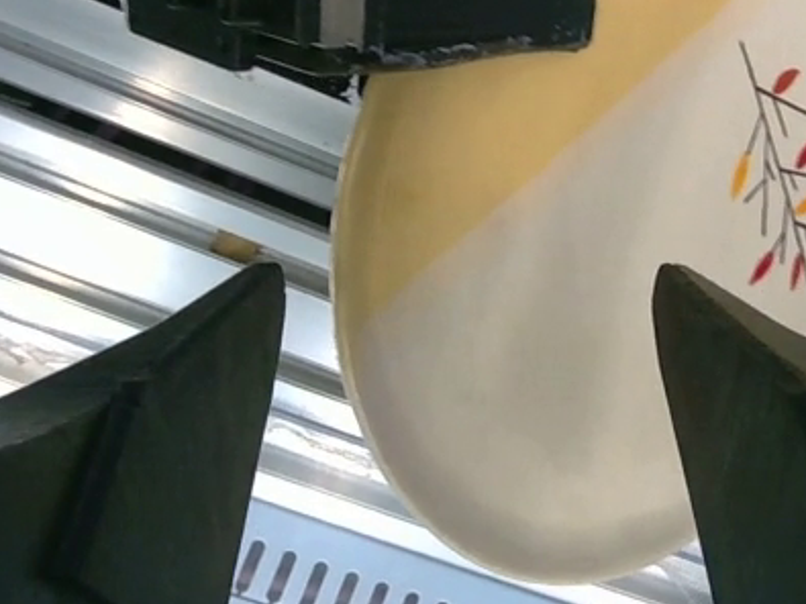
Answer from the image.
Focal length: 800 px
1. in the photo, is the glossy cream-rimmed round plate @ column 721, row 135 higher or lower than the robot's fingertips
higher
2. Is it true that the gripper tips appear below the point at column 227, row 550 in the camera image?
no
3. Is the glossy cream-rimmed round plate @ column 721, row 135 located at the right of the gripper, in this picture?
yes
